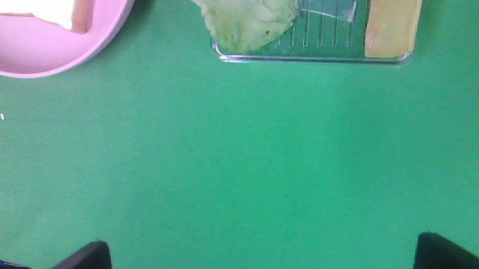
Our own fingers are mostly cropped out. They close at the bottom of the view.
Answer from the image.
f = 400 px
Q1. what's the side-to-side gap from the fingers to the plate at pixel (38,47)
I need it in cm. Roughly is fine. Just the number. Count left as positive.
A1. 18

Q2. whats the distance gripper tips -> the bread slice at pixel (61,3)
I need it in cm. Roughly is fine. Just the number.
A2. 29

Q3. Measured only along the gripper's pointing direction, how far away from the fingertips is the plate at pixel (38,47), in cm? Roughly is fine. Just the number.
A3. 26

